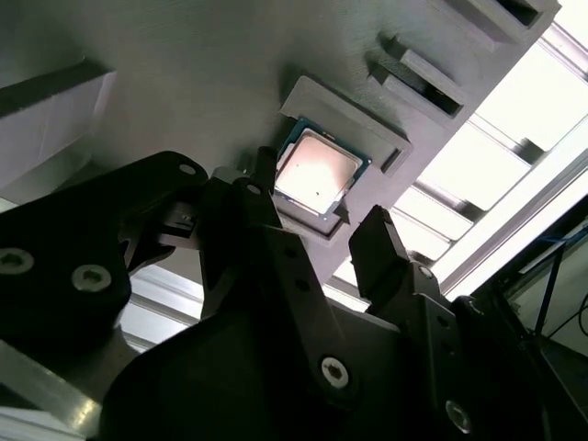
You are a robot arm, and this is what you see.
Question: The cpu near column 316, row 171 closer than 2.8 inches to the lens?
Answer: no

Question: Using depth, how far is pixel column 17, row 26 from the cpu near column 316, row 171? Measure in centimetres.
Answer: about 13.5 centimetres

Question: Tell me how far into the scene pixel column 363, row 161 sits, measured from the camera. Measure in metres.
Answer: about 0.161 metres

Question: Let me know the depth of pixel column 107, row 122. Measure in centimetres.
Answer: about 16.6 centimetres

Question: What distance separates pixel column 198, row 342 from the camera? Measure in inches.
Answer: about 2.6 inches

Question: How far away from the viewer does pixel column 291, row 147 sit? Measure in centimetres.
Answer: about 15.8 centimetres

